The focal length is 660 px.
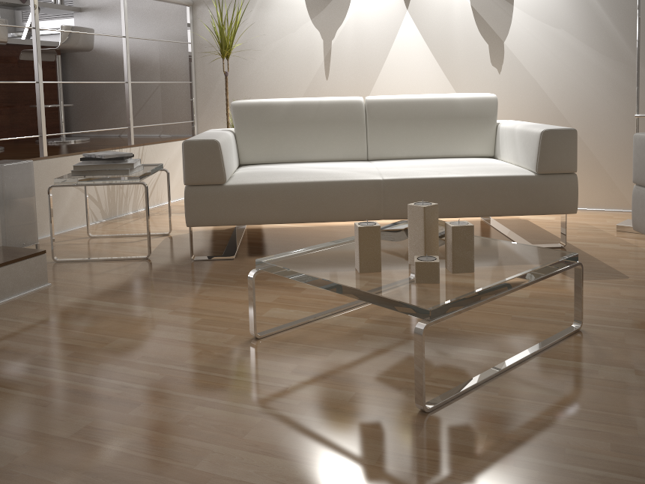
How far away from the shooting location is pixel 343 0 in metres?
4.34

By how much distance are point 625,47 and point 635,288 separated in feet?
6.22

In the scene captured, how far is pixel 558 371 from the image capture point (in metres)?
1.85

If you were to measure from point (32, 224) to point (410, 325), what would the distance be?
6.58ft

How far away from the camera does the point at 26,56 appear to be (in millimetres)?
4696

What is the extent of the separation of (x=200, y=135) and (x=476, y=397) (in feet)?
6.28

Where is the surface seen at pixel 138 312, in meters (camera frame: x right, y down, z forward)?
(-0.66, 0.25, 2.41)

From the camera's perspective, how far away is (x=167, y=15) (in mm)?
4902

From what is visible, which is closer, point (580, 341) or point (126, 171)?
point (580, 341)

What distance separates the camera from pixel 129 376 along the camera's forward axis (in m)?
1.89

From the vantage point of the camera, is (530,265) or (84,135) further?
(84,135)

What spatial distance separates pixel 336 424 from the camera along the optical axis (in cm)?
161

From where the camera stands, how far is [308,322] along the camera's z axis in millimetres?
2271

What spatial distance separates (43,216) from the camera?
368 centimetres

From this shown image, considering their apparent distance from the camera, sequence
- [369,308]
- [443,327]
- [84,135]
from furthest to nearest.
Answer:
[84,135] → [369,308] → [443,327]

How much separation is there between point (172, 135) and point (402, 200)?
2.74 m

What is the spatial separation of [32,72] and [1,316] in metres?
3.28

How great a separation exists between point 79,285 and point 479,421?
1822 millimetres

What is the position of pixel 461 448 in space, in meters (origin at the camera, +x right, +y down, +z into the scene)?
(0.30, 0.44, 1.49)

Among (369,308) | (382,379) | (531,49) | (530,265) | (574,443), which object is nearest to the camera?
(574,443)

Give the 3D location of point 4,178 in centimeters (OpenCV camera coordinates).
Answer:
(-148, -29, 303)

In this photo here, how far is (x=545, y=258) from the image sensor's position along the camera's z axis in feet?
6.62

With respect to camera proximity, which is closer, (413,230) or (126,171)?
(413,230)
